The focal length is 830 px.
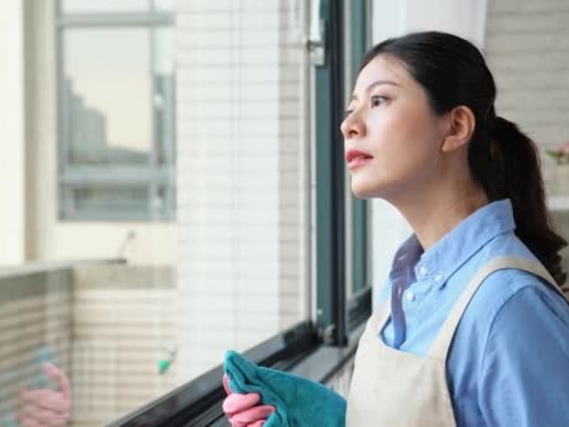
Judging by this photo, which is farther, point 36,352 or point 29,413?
point 36,352

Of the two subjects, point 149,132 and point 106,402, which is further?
point 149,132

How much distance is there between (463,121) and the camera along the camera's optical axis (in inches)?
43.5

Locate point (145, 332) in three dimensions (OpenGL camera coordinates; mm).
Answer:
(-481, -412, -2857)

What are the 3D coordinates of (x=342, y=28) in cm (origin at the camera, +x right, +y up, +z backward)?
(19, 62, -277)

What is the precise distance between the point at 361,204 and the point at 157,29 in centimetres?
125

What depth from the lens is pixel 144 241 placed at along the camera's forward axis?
8.94 ft

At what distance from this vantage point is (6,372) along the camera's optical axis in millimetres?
1934

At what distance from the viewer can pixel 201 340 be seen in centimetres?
257

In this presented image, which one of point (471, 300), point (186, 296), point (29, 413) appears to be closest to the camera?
point (471, 300)

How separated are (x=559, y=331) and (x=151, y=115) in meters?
2.10

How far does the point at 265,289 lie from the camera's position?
2.61 m

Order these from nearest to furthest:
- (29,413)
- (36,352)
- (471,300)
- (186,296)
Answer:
(471,300)
(29,413)
(36,352)
(186,296)

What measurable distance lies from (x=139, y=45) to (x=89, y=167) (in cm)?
52

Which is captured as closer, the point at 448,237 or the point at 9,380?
the point at 448,237

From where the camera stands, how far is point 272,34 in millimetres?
2568

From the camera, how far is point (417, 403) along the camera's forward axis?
1.00 meters

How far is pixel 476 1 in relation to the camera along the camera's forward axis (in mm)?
2301

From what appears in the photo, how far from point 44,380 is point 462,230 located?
1389 mm

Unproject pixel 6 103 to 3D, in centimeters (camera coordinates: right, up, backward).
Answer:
(-68, 27, -203)

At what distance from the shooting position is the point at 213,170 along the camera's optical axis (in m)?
2.52

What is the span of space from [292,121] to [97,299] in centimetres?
84

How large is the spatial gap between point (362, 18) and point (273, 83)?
1.00 m
